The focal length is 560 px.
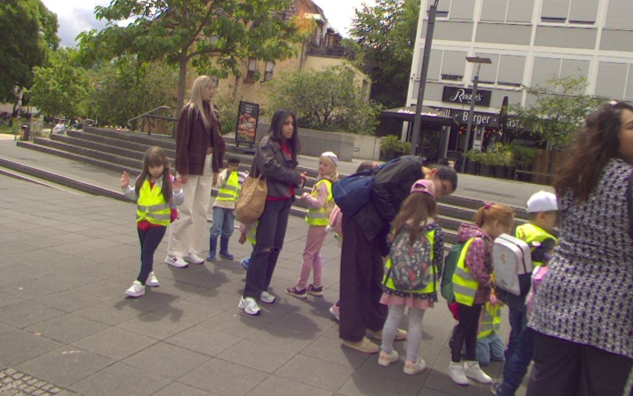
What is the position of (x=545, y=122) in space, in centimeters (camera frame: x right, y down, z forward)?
(1014, -328, 2539)

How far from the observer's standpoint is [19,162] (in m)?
11.7

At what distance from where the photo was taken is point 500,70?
2996 centimetres

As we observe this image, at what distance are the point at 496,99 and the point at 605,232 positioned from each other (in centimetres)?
2942

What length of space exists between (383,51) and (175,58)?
29.8 m

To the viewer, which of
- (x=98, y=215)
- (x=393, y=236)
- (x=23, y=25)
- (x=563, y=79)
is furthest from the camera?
(x=23, y=25)

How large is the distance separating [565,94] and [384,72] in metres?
16.7

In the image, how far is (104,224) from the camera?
7.24 meters

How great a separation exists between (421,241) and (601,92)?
28.7 metres

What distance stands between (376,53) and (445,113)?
14.4 meters

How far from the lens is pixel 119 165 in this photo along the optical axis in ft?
41.4

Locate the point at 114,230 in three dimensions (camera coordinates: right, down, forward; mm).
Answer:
(-2511, 387, 6922)

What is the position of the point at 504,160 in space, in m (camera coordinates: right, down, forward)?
(8.34, -1.66, 25.62)

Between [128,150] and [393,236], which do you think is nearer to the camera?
[393,236]

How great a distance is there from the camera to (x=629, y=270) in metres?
2.28

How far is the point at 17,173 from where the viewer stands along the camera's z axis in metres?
11.2

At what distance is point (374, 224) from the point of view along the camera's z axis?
3.73 m

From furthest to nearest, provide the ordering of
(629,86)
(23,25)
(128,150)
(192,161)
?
1. (23,25)
2. (629,86)
3. (128,150)
4. (192,161)

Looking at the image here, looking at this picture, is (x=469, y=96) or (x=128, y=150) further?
(x=469, y=96)

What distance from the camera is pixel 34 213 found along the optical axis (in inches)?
293

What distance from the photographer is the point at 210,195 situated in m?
5.75

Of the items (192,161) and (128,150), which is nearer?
(192,161)

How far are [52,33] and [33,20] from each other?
9719mm
